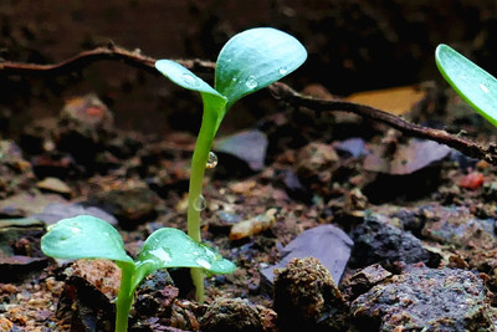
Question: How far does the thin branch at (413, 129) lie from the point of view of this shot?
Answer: 7.5 inches.

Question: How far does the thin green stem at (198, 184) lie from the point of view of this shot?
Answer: 7.1 inches.

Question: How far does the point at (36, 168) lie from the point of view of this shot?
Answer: 9.6 inches.

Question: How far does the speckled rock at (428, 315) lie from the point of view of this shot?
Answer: 6.3 inches.

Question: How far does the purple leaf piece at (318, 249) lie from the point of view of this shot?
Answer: 7.6 inches.

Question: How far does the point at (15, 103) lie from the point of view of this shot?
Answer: 10.4 inches.

